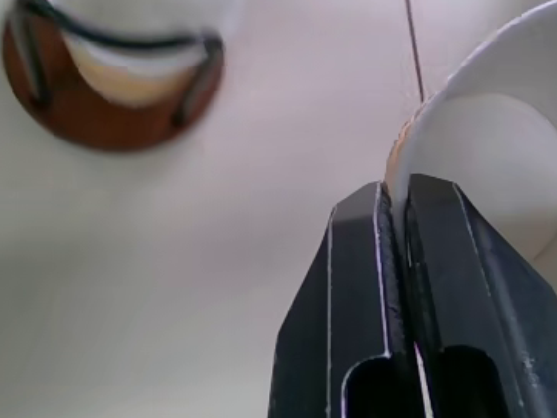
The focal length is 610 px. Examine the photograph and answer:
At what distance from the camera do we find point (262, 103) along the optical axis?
327 mm

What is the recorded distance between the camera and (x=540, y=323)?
6.3 cm

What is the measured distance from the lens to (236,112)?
12.62 inches

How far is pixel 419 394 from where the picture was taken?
0.211 feet

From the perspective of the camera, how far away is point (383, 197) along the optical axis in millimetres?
89

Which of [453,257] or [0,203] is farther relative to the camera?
[0,203]

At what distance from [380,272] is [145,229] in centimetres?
24.0

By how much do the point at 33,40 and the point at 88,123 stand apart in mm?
43

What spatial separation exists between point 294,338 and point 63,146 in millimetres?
245

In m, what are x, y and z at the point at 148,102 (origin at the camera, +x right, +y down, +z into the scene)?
(-0.062, -0.052, 0.298)

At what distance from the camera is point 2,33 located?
11.05 inches

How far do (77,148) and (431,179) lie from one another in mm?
236

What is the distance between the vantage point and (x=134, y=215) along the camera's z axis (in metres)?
0.30

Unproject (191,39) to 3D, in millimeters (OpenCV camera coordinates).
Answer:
(-31, -61, 218)

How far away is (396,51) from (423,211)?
0.30m

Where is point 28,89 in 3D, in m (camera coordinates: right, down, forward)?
(-0.112, -0.054, 0.282)

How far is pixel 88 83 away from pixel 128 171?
0.04 meters

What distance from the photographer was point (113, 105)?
29.5 centimetres

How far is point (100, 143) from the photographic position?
0.961 ft
